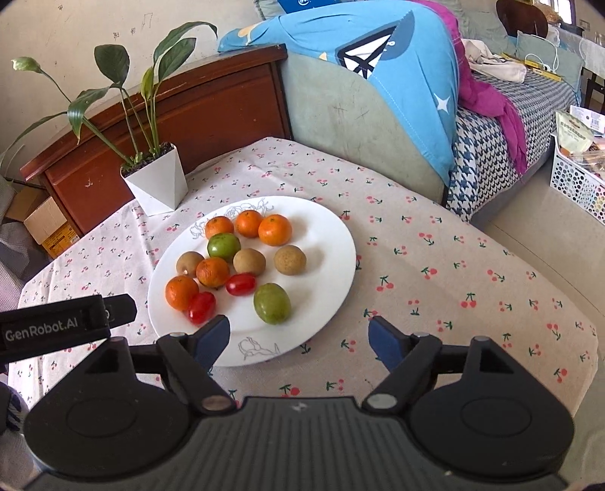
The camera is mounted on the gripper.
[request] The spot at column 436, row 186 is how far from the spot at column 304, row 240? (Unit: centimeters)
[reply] 20.9 centimeters
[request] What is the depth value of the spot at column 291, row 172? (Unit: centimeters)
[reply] 38.3 centimeters
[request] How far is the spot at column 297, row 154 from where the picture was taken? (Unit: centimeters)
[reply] 41.9 centimeters
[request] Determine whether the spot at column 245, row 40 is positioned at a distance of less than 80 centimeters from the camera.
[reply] yes
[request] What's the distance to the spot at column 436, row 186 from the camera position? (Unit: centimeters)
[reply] 34.3 centimeters
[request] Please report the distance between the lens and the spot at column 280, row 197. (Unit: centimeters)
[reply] 31.5 centimeters
